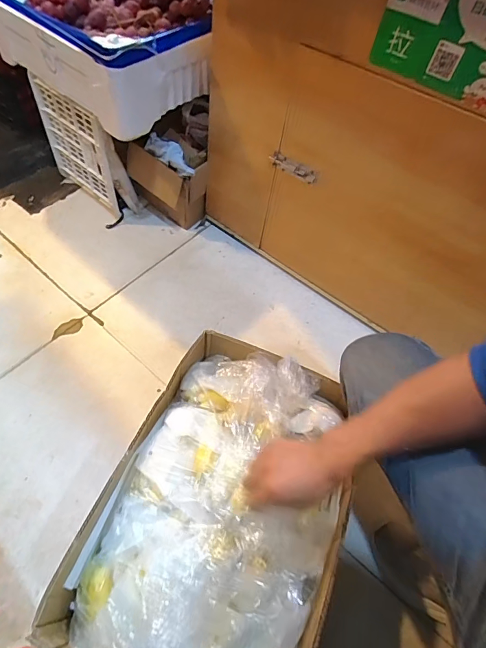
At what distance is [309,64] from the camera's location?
64.8 cm

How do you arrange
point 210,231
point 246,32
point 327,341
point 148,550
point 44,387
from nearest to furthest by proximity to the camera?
point 148,550 < point 246,32 < point 44,387 < point 327,341 < point 210,231

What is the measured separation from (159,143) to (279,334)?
20.80 inches

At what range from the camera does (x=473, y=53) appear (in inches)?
20.33

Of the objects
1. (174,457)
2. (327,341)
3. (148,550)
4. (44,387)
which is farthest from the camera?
(327,341)

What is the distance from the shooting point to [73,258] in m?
0.97

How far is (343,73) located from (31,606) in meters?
0.96

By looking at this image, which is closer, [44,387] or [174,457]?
[174,457]

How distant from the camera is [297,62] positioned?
646 millimetres

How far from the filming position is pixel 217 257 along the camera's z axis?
1.03 meters

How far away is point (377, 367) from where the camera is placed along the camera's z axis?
1.727 feet

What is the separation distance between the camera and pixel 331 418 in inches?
24.43

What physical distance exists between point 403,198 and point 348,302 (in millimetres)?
285

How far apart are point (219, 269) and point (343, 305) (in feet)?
1.08

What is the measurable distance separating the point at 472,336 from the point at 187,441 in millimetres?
583

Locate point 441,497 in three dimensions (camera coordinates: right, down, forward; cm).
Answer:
(23.6, 20.7, 49.2)

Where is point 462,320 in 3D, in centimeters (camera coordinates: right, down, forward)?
(41.9, -0.8, 78.1)

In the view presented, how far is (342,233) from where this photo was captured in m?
0.85

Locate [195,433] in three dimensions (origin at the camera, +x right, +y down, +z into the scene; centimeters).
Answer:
(-7.4, 16.7, 59.7)

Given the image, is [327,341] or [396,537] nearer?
[396,537]

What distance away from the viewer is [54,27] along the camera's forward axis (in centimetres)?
67.9

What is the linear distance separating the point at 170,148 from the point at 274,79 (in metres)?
0.29
